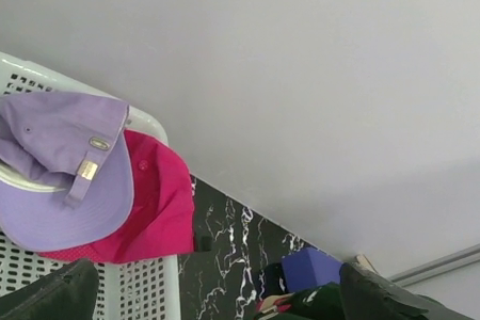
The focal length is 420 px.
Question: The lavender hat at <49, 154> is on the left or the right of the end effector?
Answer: Left, as far as I can tell.

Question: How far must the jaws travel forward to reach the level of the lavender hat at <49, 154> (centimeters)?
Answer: It's 28.6 cm.

